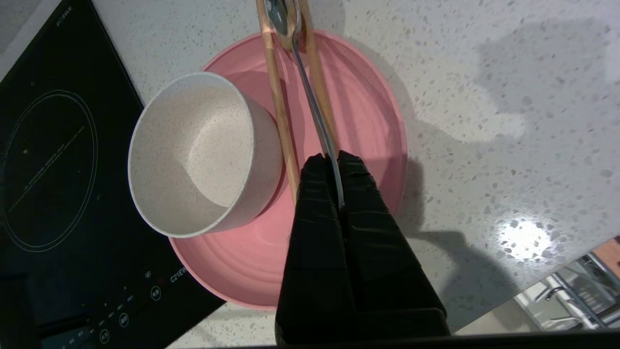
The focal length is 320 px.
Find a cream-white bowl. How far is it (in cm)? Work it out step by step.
Pixel: (193, 155)
Endpoints: (128, 168), (278, 137)
Apparent span = √((278 − 128)² + (168 − 137)²) = 153 px
True span ≈ 11.8 cm
Distance from the camera = focal length × true span ÷ apparent span = 320 × 11.8 ÷ 153 = 24.7 cm
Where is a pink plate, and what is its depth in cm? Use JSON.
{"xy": [358, 121], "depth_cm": 22.0}
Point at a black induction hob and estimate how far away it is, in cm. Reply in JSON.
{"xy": [54, 194], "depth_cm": 35.5}
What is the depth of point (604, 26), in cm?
16.8
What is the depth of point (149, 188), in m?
0.24
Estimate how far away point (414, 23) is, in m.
0.21
